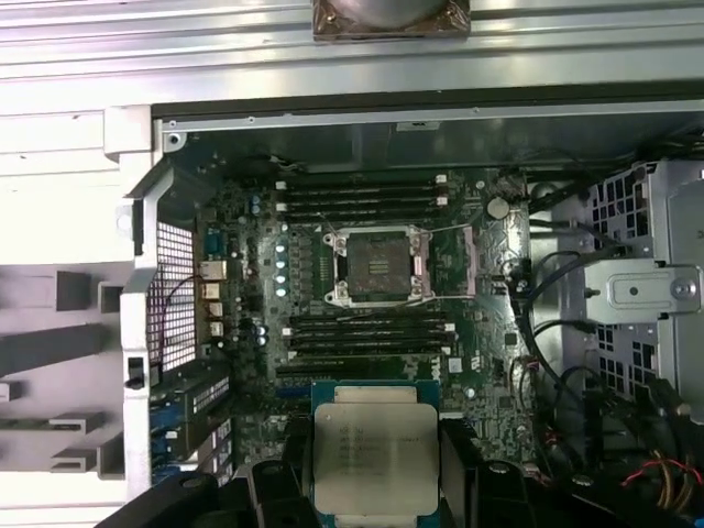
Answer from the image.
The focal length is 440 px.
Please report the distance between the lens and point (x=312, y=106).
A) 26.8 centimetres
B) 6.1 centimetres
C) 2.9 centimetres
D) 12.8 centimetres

A) 26.8 centimetres

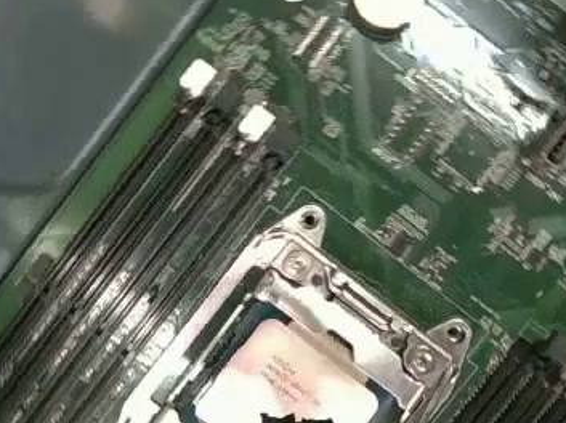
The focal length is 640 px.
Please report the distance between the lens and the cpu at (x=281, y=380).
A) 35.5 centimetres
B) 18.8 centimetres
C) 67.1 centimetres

B) 18.8 centimetres

